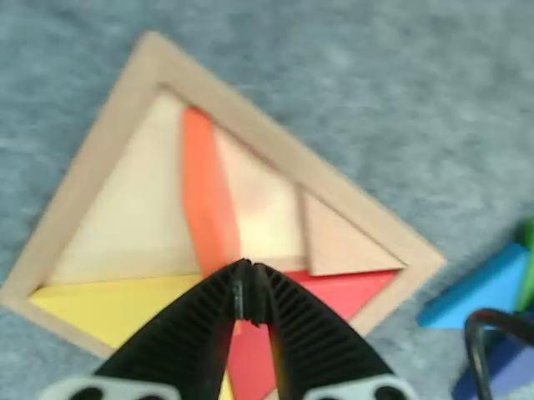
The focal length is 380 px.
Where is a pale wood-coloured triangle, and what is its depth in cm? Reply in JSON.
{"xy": [340, 249], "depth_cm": 13.3}
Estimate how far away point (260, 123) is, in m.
0.119
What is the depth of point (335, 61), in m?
0.117
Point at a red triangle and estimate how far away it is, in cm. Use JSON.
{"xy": [345, 292], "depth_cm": 13.8}
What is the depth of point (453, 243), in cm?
14.0
